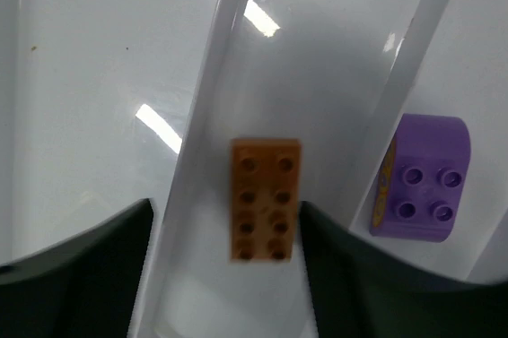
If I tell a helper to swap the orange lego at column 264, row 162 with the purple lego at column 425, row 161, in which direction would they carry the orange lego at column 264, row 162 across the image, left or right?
Right
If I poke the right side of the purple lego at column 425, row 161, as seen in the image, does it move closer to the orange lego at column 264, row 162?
Yes
